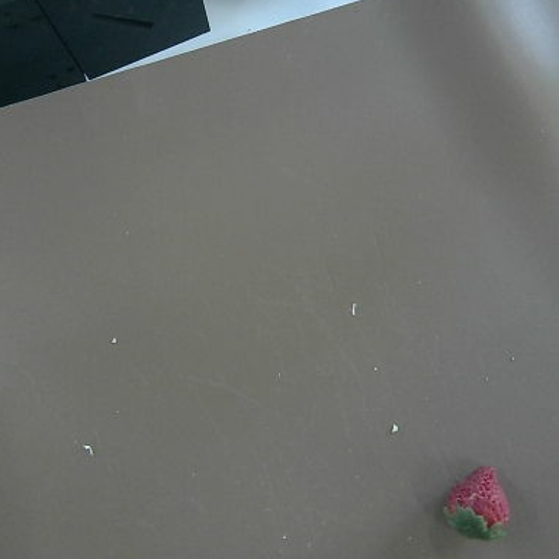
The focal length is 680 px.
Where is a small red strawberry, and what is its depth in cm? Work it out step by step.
Location: (478, 504)
Endpoints: (448, 520), (504, 496)
Size in pixels = sqrt((504 - 448)^2 + (520 - 496)^2) = 61 px
True size: about 3.2 cm
Distance = focal length * true size / size in pixels = 680 * 3.2 / 61 = 35.7 cm
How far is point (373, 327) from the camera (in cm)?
40.4
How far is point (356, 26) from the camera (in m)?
0.46
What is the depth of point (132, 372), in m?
0.40
